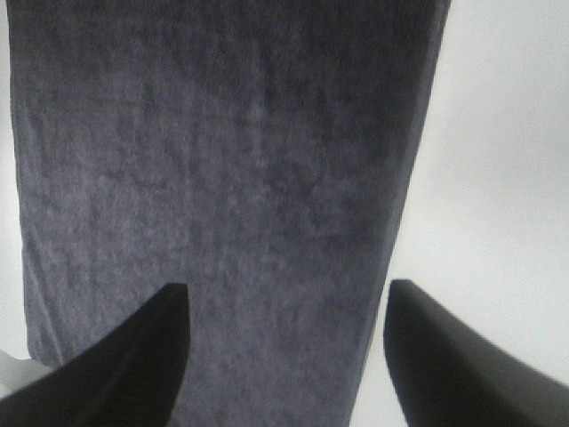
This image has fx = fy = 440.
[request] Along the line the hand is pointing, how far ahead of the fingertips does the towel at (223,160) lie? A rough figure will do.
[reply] Looks like 6in.
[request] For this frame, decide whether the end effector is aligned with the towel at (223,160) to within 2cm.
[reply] No
